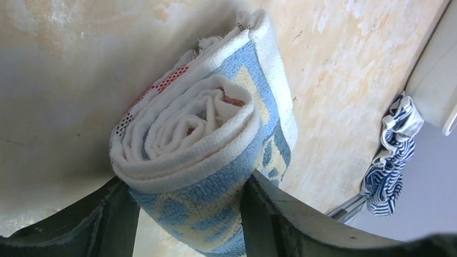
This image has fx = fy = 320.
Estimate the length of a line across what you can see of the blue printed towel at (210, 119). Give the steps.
True size ≈ 10.1 cm
Edge pixels: (169, 233), (249, 15)
Size in pixels = sqrt((249 - 169)^2 + (233 - 15)^2) = 232 px
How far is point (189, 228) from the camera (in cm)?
13.1
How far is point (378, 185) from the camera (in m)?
0.643
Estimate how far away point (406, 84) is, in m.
0.519
